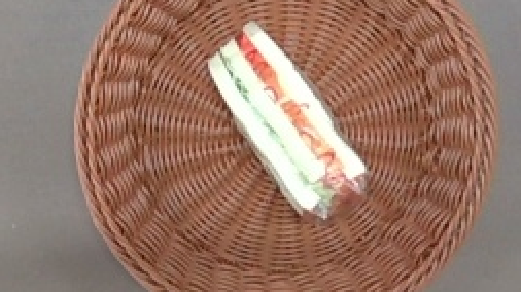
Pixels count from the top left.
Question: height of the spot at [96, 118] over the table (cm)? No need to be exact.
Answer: 5

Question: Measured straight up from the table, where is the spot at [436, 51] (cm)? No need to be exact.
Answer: 3

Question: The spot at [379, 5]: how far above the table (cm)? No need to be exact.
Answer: 2

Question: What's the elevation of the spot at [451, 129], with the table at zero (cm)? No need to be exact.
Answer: 3

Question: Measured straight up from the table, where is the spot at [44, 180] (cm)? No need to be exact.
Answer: 0

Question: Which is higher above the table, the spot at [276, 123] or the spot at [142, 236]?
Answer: spot at [276, 123]

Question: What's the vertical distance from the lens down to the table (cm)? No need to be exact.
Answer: 61

